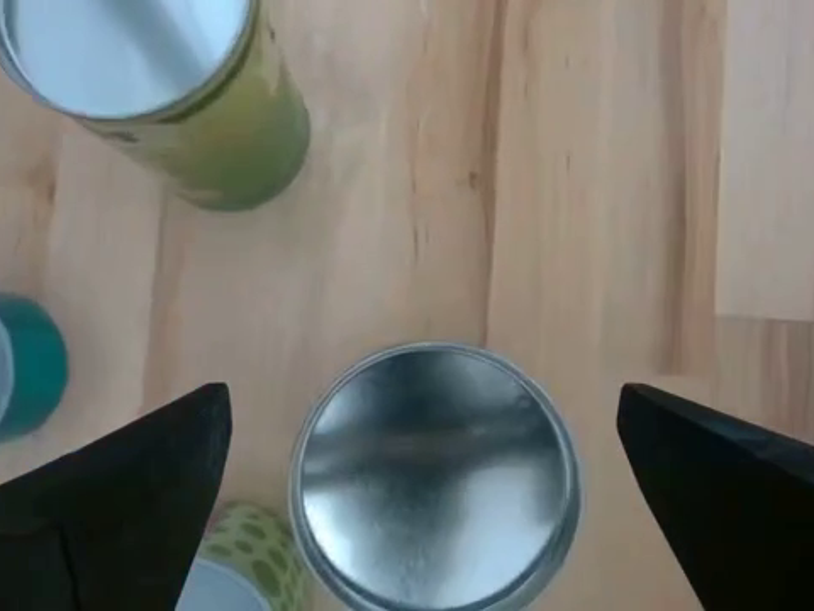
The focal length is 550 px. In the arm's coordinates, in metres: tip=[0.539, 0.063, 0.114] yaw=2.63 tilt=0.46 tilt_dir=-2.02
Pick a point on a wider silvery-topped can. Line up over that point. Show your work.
Wider silvery-topped can: pixel (436, 482)
Spot straight below the gripper: (430, 398)
Error right in the image ≈ 0.002 m
Error up in the image ≈ -0.020 m
Image right, in the arm's axes = (cos(yaw), sin(yaw)) = (cos(2.63), sin(2.63)) = (-0.872, 0.490)
Image up, in the arm's axes = (-sin(yaw), cos(yaw)) = (-0.490, -0.872)
Move = error right * image right + error up * image up = 0.002 * (-0.872, 0.490) + (-0.020) * (-0.490, -0.872) = (0.008, 0.018) m
New position = tip + move = (0.539, 0.063) + (0.008, 0.018) = (0.547, 0.081) m
Distance to move = sqrt(0.008^2 + 0.018^2) = 0.01970 m
Lined up to begin with (within 0.02 m)? 0.01970 < 0.02, so yes
